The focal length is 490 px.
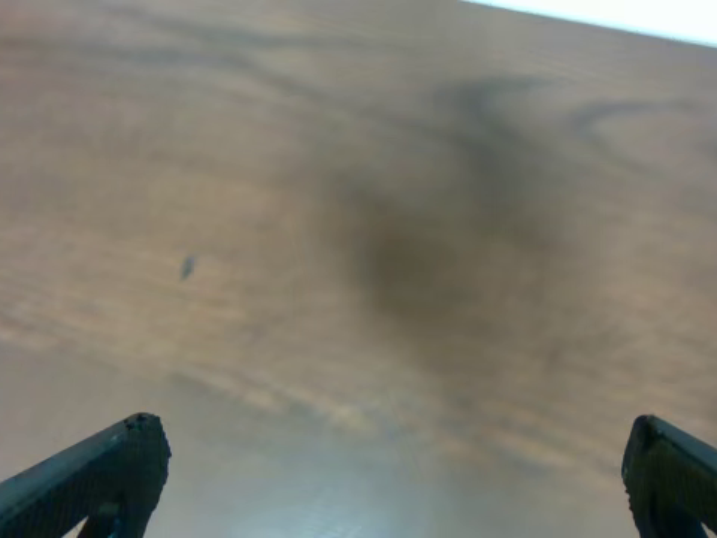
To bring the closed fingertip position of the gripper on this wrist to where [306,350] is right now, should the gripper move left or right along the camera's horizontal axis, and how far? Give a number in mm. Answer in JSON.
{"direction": "left", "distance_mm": 38}

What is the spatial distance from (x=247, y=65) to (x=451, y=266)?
22.8 cm

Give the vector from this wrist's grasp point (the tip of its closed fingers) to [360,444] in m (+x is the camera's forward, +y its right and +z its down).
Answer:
(0.200, -0.004, 0.073)

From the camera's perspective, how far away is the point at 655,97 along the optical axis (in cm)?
35.5

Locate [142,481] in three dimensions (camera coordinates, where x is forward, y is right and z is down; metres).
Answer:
(0.098, -0.043, 0.042)

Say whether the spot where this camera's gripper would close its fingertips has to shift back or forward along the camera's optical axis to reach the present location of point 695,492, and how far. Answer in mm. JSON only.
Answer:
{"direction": "back", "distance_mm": 25}

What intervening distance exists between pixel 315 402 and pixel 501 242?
16.2 cm

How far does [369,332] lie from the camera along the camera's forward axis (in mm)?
316

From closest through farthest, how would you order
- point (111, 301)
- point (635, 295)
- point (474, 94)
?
1. point (635, 295)
2. point (111, 301)
3. point (474, 94)

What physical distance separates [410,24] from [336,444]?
32.3 cm

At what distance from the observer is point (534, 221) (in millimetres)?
331

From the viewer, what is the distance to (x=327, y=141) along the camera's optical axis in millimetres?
362

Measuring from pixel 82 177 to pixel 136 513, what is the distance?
1.099ft

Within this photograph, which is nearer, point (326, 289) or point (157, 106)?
point (326, 289)

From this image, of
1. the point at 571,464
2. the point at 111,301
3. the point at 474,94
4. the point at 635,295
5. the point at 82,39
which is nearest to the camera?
the point at 571,464

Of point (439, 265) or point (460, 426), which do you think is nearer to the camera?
point (460, 426)

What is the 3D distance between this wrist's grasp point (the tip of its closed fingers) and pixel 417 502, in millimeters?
217

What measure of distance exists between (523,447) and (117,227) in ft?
1.013

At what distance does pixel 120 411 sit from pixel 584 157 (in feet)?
1.176

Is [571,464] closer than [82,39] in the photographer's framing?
Yes

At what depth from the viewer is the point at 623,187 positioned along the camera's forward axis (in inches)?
13.16

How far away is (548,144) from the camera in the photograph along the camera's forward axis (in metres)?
0.348

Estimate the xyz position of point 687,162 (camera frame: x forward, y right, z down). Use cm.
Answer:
(33.7, 24.0, -7.8)

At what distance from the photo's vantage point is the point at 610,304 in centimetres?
31.0

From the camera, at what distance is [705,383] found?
291 mm

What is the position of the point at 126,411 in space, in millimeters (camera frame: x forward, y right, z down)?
(311, -145, 89)

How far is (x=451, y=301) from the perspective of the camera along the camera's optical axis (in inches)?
12.53
